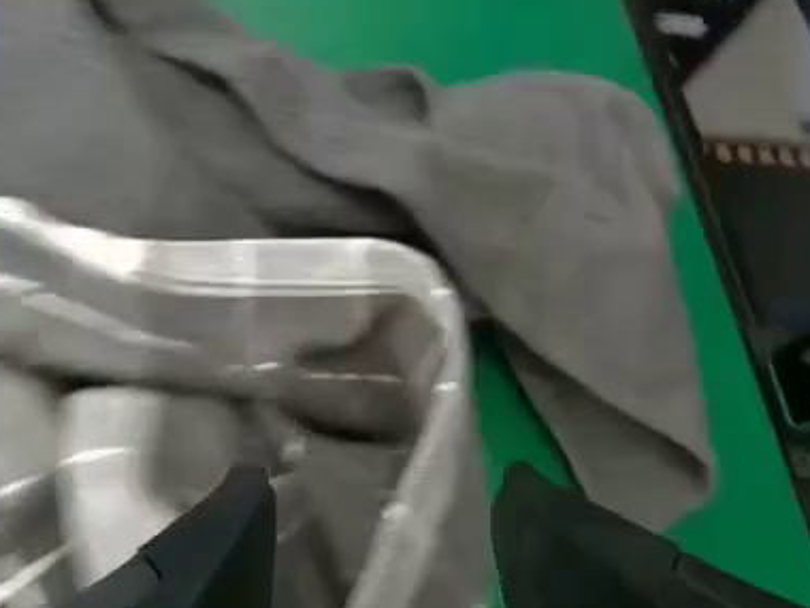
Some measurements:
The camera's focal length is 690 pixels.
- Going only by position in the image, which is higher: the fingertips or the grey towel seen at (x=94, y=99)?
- The grey towel seen at (x=94, y=99).
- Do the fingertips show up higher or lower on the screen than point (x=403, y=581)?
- Higher.
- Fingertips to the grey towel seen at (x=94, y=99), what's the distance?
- Roughly 17.3 cm.
